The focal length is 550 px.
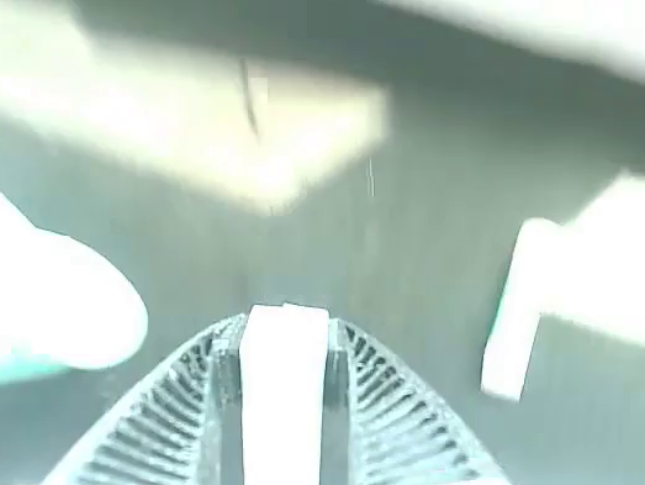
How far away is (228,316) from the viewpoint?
0.293 metres

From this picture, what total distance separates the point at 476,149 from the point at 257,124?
130 millimetres

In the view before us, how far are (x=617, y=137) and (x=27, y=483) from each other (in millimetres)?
373

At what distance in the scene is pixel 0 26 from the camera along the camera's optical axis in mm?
327

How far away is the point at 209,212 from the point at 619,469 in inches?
10.08

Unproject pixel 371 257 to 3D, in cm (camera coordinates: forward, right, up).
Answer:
(31.0, 2.8, -0.8)

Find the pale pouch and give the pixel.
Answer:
(10,294)

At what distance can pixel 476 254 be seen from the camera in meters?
0.314

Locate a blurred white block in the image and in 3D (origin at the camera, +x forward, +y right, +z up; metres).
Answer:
(535, 312), at (0.305, 0.117, -0.039)

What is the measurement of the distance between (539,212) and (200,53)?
0.219 m

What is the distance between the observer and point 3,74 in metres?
0.323

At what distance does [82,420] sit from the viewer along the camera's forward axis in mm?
273

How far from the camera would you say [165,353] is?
0.285 m

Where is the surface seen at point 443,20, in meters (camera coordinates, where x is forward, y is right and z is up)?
(0.350, 0.075, 0.138)

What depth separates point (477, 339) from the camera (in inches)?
11.80

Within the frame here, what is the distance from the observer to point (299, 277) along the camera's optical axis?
0.996 ft
